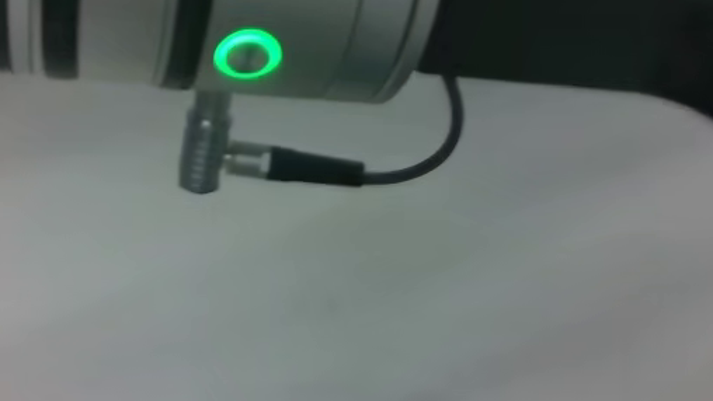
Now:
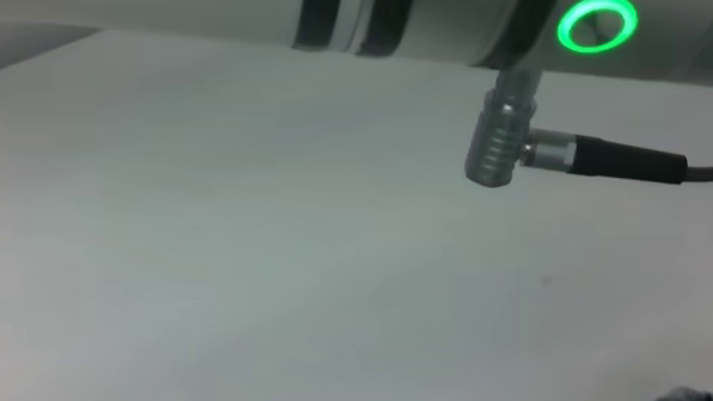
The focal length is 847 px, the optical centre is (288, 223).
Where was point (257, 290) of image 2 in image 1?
[53, 309]
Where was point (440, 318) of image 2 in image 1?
[230, 343]
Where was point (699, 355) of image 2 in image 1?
[456, 384]
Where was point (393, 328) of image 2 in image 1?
[185, 352]
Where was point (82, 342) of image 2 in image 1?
out of view
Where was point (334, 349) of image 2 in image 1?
[125, 373]
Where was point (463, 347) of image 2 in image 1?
[249, 372]
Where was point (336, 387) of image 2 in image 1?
out of view
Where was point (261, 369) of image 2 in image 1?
[49, 392]
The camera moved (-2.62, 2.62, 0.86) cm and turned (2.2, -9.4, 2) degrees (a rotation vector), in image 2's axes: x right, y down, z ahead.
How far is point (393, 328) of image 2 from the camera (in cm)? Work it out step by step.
Match in image 1: (185, 352)
Lens distortion: small
With the camera's turn undone = (185, 352) rotated by (-2.2, 9.4, -2) degrees = (329, 386)
Parallax in x = 329 - 393 = -64 px
Pixels from centre = 329 - 288 = 41 px
Depth = (focal length * move right - pixels from centre * move ahead) / parallax = (847 * (-2.62) - 41 * 0.86) / (-64) = (-2219.14 - 35.26) / (-64) = -2254.4 / (-64) = 35.2 cm
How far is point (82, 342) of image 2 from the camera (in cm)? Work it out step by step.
Match in image 1: out of view, so can't triangulate
Depth: about 39.5 cm
